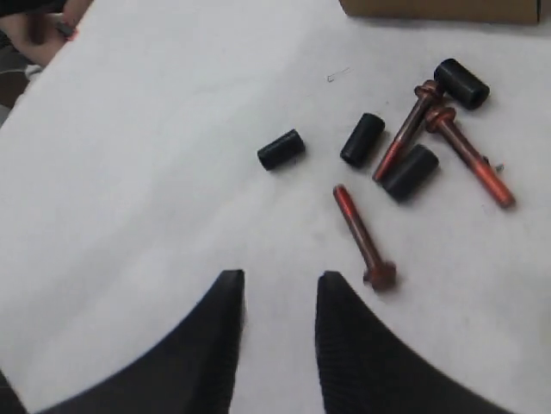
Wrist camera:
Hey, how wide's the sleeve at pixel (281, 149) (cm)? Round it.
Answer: 2
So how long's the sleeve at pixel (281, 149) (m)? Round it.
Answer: 0.04
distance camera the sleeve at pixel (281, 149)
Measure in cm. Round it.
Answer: 32
